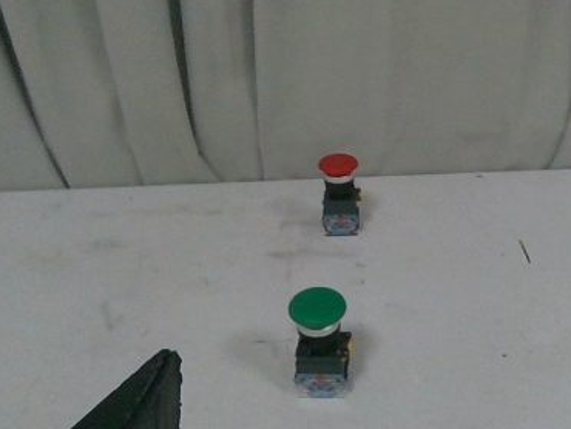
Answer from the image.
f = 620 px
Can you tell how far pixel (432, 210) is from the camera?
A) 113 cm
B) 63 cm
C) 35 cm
B) 63 cm
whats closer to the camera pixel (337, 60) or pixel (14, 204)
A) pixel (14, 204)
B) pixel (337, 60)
B) pixel (337, 60)
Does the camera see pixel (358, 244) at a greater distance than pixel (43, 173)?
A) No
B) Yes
A) No
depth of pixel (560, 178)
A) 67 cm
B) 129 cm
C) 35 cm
A) 67 cm
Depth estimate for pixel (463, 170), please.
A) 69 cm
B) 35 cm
A) 69 cm
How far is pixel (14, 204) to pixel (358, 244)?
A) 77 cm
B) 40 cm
B) 40 cm
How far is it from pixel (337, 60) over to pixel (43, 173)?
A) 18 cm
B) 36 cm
B) 36 cm
